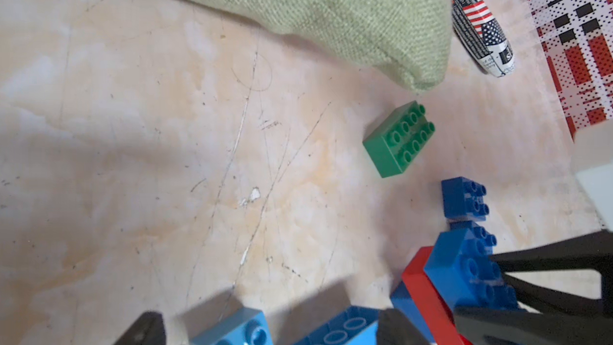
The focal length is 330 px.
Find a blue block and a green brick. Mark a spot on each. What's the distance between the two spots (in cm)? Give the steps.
Blue block: pixel (456, 282), depth: about 17.5 cm
Green brick: pixel (399, 139), depth: about 24.5 cm
Gap in the image plane: about 7.1 cm
Depth gap = 24.5 - 17.5 = 7.0 cm
Straight-line distance = sqrt(gap in the image plane^2 + depth gap^2) = sqrt(7.1^2 + 7.0^2) = 10.0 cm
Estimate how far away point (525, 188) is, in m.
0.398
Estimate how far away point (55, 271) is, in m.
0.134
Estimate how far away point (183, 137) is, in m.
0.178
